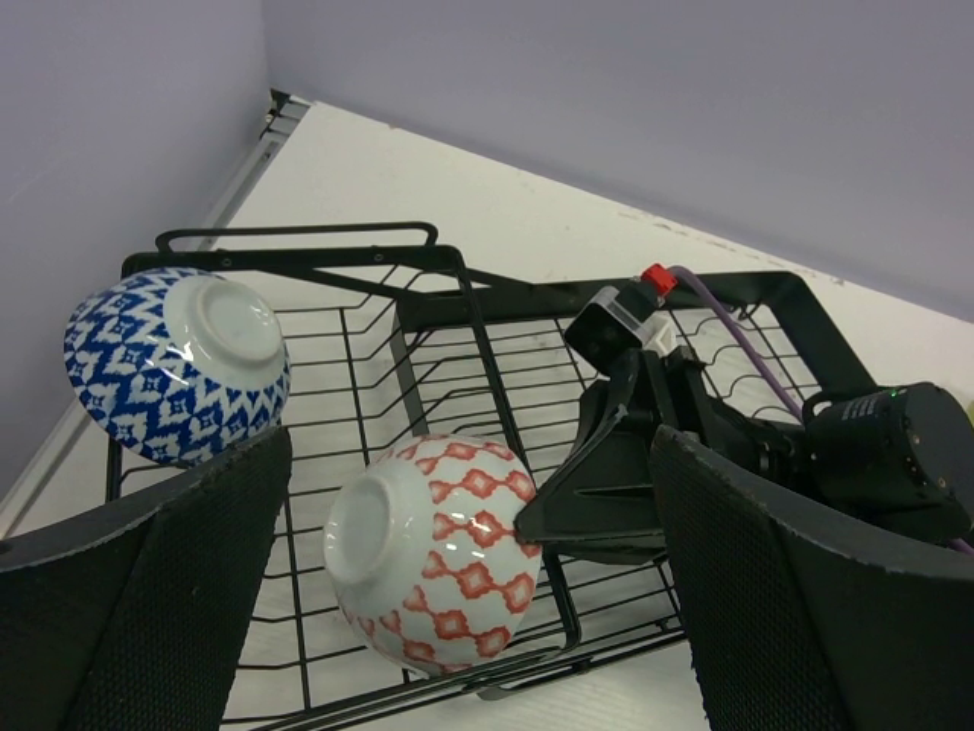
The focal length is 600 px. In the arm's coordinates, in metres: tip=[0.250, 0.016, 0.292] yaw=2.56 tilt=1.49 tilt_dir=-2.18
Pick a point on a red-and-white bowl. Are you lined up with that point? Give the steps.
Red-and-white bowl: at (439, 552)
Spot straight below the gripper: (407, 601)
Gap right in the picture: about 0.010 m
Gap up in the picture: about 0.017 m
Picture right, in the arm's axes = (cos(yaw), sin(yaw)) = (cos(2.56), sin(2.56)) = (-0.836, 0.549)
Picture up, in the arm's axes = (-sin(yaw), cos(yaw)) = (-0.549, -0.836)
Move = gap right * picture right + gap up * picture up = 0.010 * (-0.836, 0.549) + 0.017 * (-0.549, -0.836) = (-0.018, -0.009) m
Goal = tip + move = (0.250, 0.016) + (-0.018, -0.009) = (0.232, 0.007) m
Length of the move = sqrt((-0.018)^2 + (-0.009)^2) = 0.02012 m
Lined up (within 0.02 m)? 0.02012 >= 0.02, so no
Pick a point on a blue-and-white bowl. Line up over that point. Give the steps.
Blue-and-white bowl: at (175, 366)
Spot straight below the gripper: (407, 601)
Gap right in the picture: about -0.116 m
Gap up in the picture: about 0.098 m
Picture right, in the arm's axes = (cos(yaw), sin(yaw)) = (cos(2.56), sin(2.56)) = (-0.836, 0.549)
Picture up, in the arm's axes = (-sin(yaw), cos(yaw)) = (-0.549, -0.836)
Move = gap right * picture right + gap up * picture up = -0.116 * (-0.836, 0.549) + 0.098 * (-0.549, -0.836) = (0.043, -0.146) m
Goal = tip + move = (0.250, 0.016) + (0.043, -0.146) = (0.293, -0.130) m
Length of the move = sqrt(0.043^2 + (-0.146)^2) = 0.152 m
Lined up before the move (within 0.02 m)? 0.152 >= 0.02, so no
